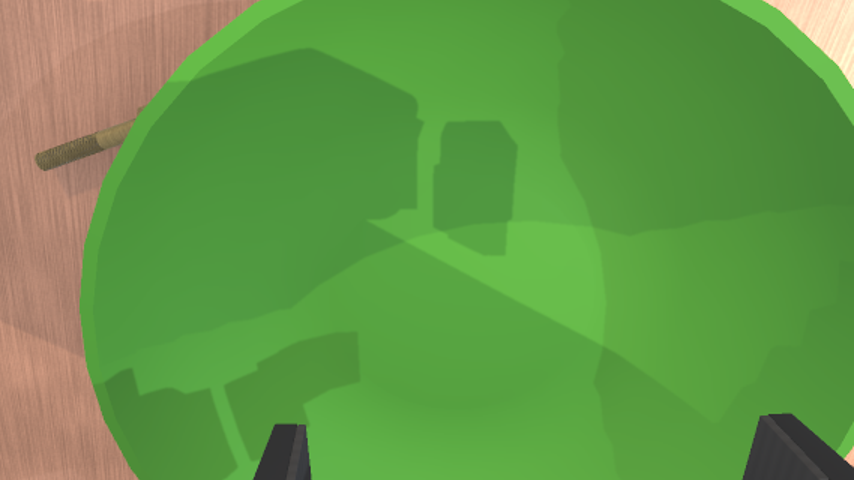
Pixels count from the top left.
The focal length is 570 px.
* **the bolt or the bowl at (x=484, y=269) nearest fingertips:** The bowl.
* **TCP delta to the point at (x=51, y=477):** Left: 141 millimeters, down: 76 millimeters and forward: 69 millimeters.
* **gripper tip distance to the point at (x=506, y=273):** 61 millimeters.
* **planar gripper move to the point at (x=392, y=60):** Left: 24 millimeters and up: 64 millimeters.
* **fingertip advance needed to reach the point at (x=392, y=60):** 47 millimeters.
